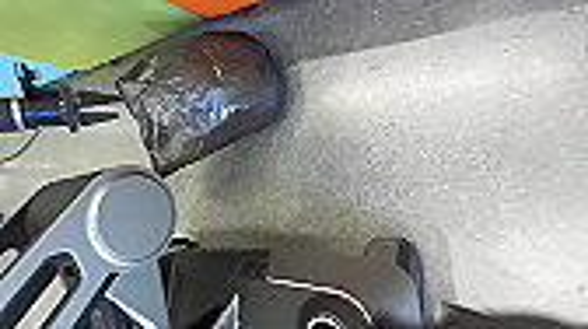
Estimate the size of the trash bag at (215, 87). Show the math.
Physical size ≈ 28.4 cm
Edge pixels: (141, 123), (270, 61)
Size in pixels = √((270 − 141)² + (123 − 61)²) = 143 px
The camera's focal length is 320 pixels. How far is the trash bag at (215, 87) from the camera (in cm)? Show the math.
Distance from the camera = focal length × physical size / size in pixels = 320 × 28.4 / 143 = 63.6 cm
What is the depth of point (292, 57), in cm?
72.8
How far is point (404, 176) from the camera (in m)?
0.590
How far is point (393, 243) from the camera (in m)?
0.507
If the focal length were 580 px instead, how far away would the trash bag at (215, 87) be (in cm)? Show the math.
Distance from the camera = focal length × physical size / size in pixels = 580 × 28.4 / 143 = 115.2 cm
